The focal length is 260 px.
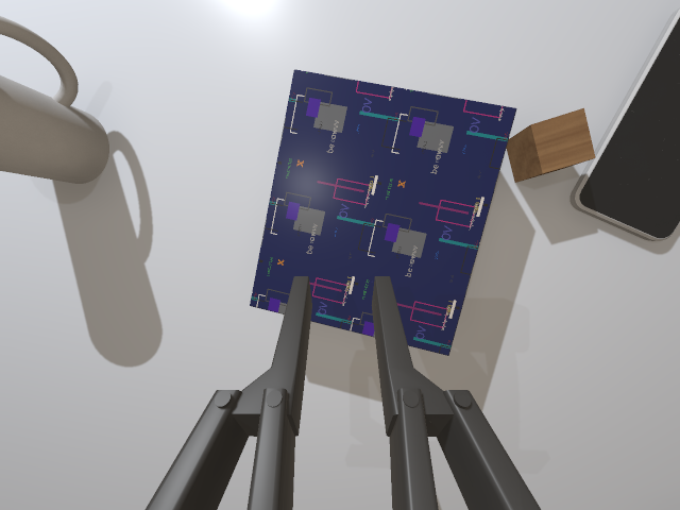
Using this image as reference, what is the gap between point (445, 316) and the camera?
0.171 m

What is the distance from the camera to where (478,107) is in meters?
0.159

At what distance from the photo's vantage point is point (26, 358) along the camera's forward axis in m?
0.265

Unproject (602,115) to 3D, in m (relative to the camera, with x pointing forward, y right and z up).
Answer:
(0.197, 0.196, 0.104)

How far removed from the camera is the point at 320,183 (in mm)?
172

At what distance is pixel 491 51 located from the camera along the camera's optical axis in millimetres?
201

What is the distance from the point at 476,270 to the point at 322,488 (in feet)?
0.793

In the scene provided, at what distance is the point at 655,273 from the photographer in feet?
0.664

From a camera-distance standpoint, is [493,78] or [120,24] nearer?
[493,78]

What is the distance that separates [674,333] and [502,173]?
7.12 inches

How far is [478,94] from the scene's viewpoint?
204mm

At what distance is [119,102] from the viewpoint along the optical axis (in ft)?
0.766

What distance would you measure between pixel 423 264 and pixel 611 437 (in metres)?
0.225

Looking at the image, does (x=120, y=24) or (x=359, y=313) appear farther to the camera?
(x=120, y=24)

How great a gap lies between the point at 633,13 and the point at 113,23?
0.409 metres

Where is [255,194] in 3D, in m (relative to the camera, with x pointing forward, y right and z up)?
(0.228, -0.073, 0.052)

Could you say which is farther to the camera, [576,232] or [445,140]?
[576,232]
